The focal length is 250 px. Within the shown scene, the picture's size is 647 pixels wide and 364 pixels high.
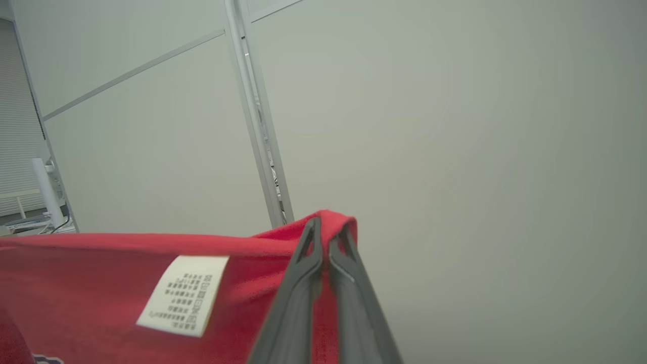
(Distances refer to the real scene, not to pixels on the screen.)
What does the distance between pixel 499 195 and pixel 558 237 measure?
6.05 inches

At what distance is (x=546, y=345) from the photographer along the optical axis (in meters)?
0.57

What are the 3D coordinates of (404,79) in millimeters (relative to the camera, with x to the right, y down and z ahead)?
(190, -287, 577)

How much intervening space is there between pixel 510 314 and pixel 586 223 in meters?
0.27

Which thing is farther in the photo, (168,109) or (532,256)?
(168,109)

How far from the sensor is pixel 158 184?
850 mm

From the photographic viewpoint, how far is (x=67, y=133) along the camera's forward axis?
37.53 inches

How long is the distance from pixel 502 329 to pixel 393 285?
28.1cm

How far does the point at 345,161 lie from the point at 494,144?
340mm

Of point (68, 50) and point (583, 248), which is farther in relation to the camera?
point (68, 50)

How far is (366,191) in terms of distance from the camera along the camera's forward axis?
0.66 m

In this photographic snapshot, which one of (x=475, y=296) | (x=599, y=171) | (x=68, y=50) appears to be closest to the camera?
(x=599, y=171)

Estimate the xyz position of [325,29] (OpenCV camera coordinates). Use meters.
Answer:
(0.006, -0.431, 0.611)

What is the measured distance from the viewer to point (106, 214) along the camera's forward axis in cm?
97.1

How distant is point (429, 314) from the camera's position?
0.67 meters

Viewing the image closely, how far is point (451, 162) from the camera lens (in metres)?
0.58

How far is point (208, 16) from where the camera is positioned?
0.68m
